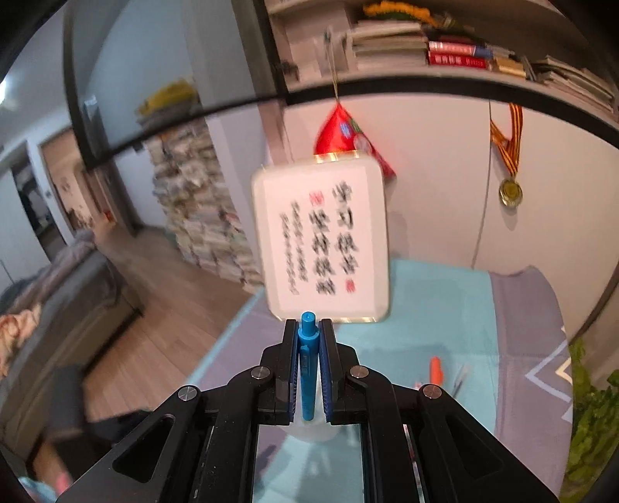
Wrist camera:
Can you tell me which is farther away, point (x=173, y=344) or point (x=406, y=354)?
point (x=173, y=344)
hey which is further back, point (x=233, y=312) or point (x=331, y=191)
point (x=233, y=312)
which is deeper point (x=162, y=205) or point (x=467, y=254)
point (x=162, y=205)
What is the distance between the camera and point (x=287, y=224)? I need it in inches.
13.5
What is the true 3D distance from point (x=173, y=344) to point (x=233, y=312)? I need it in inches.
15.2
